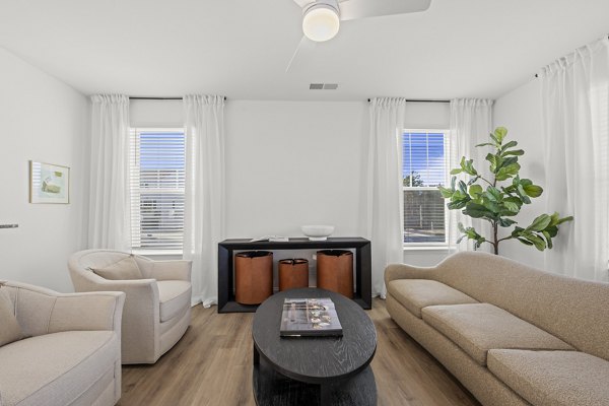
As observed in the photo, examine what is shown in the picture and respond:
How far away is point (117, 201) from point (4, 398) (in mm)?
2980

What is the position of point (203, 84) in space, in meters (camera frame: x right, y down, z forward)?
(-1.22, -1.43, 3.39)

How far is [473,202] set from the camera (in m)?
3.25

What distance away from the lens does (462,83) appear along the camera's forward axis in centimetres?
340

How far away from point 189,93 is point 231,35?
5.09 ft

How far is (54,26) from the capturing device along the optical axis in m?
2.28

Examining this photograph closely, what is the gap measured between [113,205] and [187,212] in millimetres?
957

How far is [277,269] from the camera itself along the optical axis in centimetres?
384

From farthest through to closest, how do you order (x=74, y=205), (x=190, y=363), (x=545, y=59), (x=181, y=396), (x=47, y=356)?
(x=74, y=205) > (x=545, y=59) > (x=190, y=363) > (x=181, y=396) > (x=47, y=356)

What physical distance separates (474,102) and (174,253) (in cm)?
464

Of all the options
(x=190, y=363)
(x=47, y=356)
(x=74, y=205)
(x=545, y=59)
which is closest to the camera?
(x=47, y=356)

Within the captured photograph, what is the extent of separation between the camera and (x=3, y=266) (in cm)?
256

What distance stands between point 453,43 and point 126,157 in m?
4.00

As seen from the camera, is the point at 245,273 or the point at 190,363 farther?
the point at 245,273

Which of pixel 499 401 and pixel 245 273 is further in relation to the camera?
pixel 245 273

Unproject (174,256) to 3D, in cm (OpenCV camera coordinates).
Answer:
(-179, 73, 384)

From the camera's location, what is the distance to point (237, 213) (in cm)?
385

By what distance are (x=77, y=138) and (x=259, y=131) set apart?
2.30 m

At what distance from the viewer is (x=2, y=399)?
1074 mm

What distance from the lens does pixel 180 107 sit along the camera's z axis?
152 inches

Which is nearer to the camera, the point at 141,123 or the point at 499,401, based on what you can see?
the point at 499,401

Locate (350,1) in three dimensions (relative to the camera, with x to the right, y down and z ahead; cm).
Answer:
(25, -110, 153)

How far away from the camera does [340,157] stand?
3.94 metres
